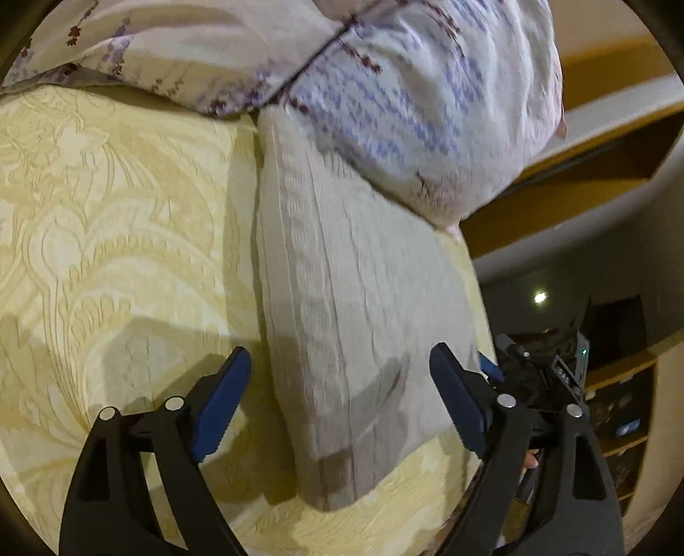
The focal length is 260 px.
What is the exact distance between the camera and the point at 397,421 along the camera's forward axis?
0.139 m

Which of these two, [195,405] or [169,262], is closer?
[195,405]

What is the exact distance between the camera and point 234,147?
0.162 m

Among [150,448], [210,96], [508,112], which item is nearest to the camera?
[150,448]

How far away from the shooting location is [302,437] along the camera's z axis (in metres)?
0.102

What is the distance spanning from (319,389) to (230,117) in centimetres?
20.3

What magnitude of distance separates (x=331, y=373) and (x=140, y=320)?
0.091 m

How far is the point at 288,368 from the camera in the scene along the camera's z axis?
0.372 ft

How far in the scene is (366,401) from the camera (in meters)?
0.126

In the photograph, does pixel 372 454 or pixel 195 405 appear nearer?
pixel 195 405

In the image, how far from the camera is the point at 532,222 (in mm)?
1237

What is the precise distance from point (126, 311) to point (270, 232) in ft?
0.273

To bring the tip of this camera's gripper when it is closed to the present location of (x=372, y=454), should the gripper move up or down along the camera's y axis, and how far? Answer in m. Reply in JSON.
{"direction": "down", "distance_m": 0.058}

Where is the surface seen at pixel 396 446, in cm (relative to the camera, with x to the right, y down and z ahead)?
(3.3, 10.0, 13.2)

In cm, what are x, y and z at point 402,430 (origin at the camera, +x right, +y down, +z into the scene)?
(3.8, 9.3, 14.1)

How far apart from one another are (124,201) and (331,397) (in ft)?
0.467

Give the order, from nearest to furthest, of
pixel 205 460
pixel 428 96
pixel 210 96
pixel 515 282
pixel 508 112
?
pixel 205 460
pixel 210 96
pixel 428 96
pixel 508 112
pixel 515 282

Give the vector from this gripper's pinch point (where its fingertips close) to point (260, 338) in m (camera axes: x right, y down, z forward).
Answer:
(-0.044, -0.002, 0.006)

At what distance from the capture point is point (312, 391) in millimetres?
107

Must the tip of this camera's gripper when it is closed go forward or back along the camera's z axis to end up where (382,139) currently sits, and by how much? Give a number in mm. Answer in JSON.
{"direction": "forward", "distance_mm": 78}

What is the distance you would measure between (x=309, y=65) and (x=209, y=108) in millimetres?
86

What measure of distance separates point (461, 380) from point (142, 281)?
0.458 ft

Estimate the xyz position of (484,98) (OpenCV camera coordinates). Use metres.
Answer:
(0.141, -0.175, 0.185)

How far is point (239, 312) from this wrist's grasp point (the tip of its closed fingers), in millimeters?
56

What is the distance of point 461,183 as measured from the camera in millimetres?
291

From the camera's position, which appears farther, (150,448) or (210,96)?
(210,96)

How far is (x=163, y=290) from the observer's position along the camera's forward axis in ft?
0.339
